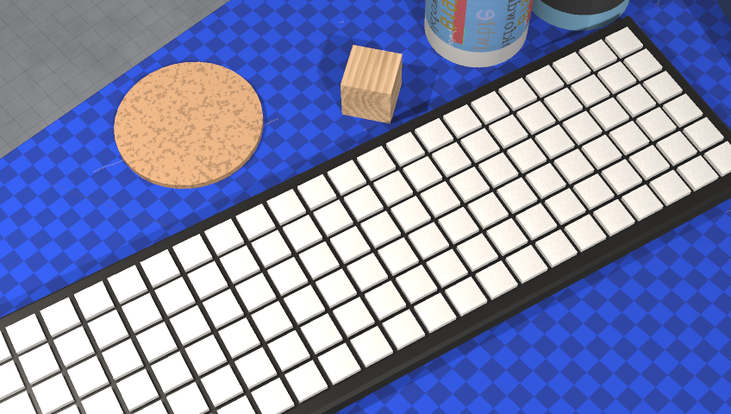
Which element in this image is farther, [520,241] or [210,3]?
[210,3]

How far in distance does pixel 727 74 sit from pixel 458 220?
20.2 cm

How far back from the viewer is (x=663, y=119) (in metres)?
0.628

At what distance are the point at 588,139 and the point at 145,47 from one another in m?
1.010

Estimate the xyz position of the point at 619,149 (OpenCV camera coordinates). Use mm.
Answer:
(144, -33, 622)

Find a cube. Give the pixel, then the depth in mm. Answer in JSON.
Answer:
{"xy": [371, 84], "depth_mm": 628}

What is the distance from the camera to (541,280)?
1.908ft

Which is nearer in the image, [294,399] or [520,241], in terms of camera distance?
[294,399]

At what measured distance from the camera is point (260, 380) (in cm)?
55.3

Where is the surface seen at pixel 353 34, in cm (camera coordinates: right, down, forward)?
(-0.7, -10.8, 68.3)

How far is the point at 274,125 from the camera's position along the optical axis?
0.650m

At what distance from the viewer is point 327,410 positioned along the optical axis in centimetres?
55.0

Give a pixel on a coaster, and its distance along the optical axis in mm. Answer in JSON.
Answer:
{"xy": [189, 125], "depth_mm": 646}

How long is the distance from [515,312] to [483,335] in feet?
0.069

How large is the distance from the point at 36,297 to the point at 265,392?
0.144 metres

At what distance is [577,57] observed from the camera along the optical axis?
65.1 cm

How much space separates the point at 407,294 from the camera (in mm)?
575

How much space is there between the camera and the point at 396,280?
58.0 centimetres

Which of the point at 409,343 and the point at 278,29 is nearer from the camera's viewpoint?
the point at 409,343
